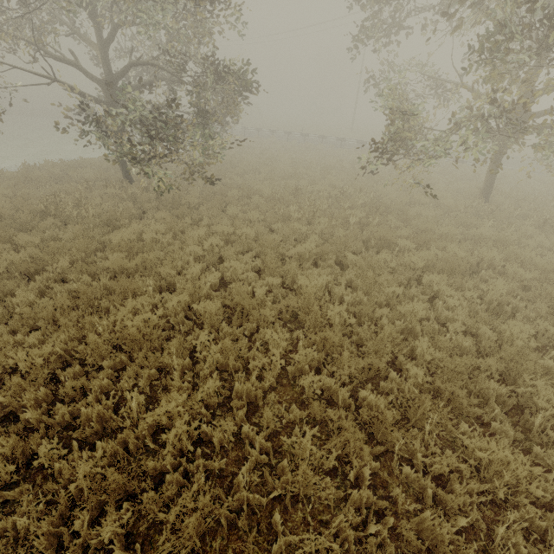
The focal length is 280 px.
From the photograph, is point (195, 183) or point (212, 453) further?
point (195, 183)

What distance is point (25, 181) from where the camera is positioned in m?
12.8

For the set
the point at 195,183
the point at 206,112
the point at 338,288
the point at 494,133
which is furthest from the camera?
the point at 195,183

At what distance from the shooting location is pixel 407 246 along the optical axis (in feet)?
26.9

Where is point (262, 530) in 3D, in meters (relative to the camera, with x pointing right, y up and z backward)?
(-0.16, -2.77, -3.04)

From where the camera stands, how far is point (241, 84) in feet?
34.5

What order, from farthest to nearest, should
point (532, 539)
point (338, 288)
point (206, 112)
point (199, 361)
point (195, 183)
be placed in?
point (195, 183), point (206, 112), point (338, 288), point (199, 361), point (532, 539)

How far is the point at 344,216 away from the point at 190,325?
6937 millimetres

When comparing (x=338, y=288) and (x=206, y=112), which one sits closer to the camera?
(x=338, y=288)

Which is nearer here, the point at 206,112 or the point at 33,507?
the point at 33,507

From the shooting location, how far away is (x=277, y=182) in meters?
14.3

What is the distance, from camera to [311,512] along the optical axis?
3.18 meters

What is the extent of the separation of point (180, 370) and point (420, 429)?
3.73 m

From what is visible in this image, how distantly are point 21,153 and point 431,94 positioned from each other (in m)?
29.3

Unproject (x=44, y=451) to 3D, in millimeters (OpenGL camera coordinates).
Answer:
(-2776, -2083, -3309)

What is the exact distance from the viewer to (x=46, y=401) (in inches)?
163

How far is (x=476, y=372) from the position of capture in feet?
14.0

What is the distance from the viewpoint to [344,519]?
2896 millimetres

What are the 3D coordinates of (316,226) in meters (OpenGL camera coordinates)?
(1.37, 1.76, -9.61)

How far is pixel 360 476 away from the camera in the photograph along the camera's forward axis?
340cm

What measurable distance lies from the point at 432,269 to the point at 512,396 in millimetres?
3538

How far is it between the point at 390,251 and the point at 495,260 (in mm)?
2774

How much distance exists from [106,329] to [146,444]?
216 cm
